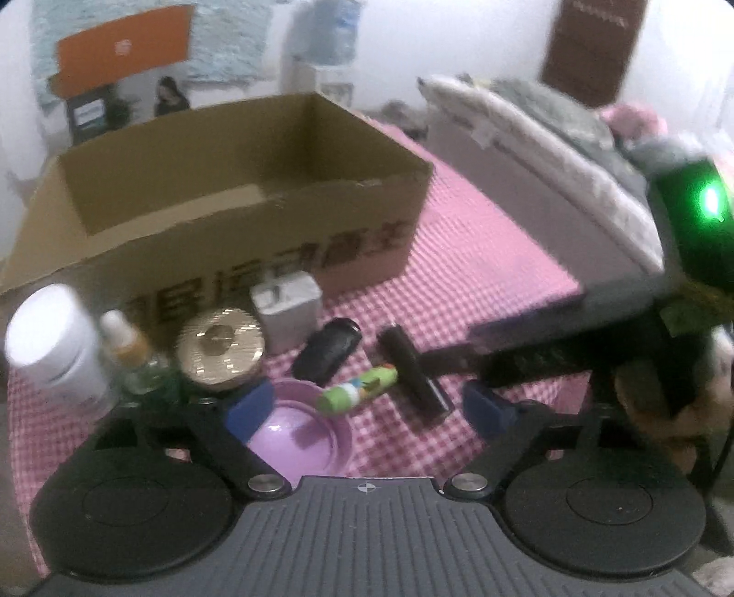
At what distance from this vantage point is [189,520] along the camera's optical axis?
0.149 ft

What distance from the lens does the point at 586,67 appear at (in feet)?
5.939

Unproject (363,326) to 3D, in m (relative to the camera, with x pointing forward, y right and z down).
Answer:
(0.269, -0.004, 0.017)

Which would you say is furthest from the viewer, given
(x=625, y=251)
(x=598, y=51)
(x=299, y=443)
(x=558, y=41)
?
(x=558, y=41)

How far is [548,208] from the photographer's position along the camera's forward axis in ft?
1.900

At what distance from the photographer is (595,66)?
1.746 meters

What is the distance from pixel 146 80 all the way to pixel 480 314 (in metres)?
1.096

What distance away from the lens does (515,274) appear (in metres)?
0.346

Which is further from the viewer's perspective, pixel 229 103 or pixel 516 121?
pixel 516 121

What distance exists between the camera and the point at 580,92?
6.488 feet

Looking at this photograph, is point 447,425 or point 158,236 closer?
point 158,236

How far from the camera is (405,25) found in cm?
149.9

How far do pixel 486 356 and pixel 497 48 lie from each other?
8.854ft

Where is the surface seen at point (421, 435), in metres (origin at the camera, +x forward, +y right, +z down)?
(0.219, 0.035, 0.087)

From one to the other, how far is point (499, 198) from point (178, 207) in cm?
61.6

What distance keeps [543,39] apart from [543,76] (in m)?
0.359

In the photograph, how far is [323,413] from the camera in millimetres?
193

